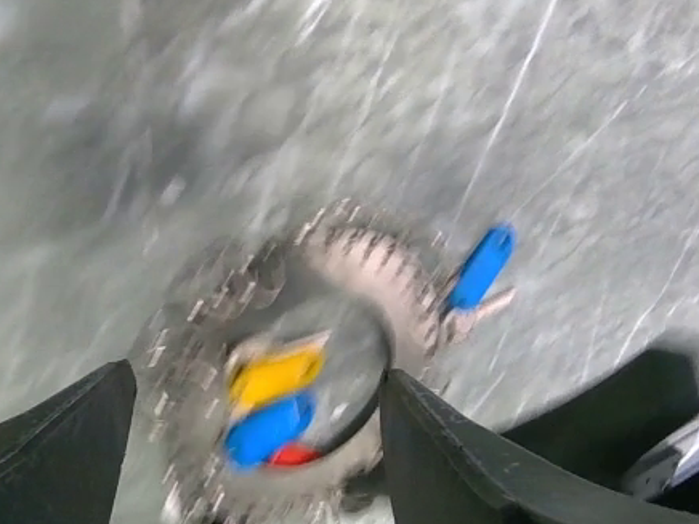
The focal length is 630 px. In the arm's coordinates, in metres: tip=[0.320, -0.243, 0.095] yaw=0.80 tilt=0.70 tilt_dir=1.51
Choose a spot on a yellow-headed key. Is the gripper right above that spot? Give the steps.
Yellow-headed key: at (278, 374)
Where the gripper would land: (130, 264)
Gap right in the picture ≈ 0.057 m
Gap up in the picture ≈ -0.060 m
Picture right, in the arm's axes = (cos(yaw), sin(yaw)) = (cos(0.80), sin(0.80)) = (0.697, 0.717)
Picture up, in the arm's axes = (-sin(yaw), cos(yaw)) = (-0.717, 0.697)
Move = gap right × picture right + gap up × picture up = 0.057 × (0.697, 0.717) + (-0.060) × (-0.717, 0.697) = (0.083, -0.001) m
Target = tip + move = (0.320, -0.243) + (0.083, -0.001) = (0.403, -0.244) m
Distance to move = √(0.083² + (-0.001)²) = 0.083 m
Lined up (within 0.02 m)? 0.083 ≥ 0.02, so no
